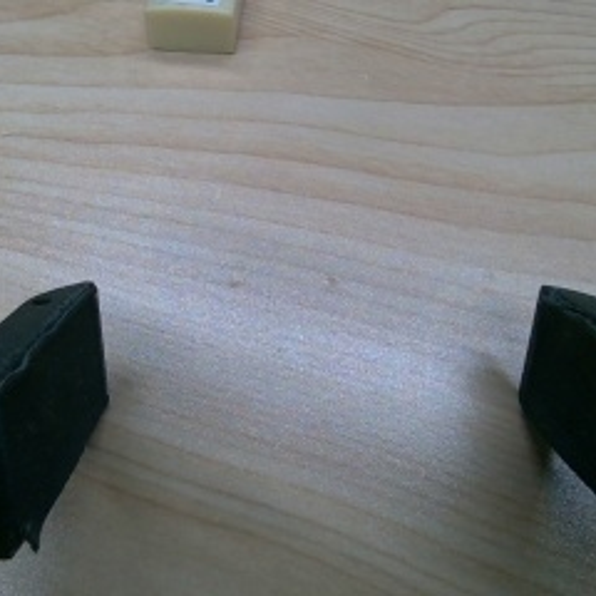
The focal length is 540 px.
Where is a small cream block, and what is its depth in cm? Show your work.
Location: (192, 26)
Endpoints: (147, 27), (237, 27)
Size in the image = 237 - 147 = 90 px
True size: about 2.3 cm
Distance = focal length * true size / size in the image = 540 * 2.3 / 90 = 13.8 cm
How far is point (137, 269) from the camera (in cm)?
11.4
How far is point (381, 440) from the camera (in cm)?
9.8
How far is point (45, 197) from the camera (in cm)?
12.3
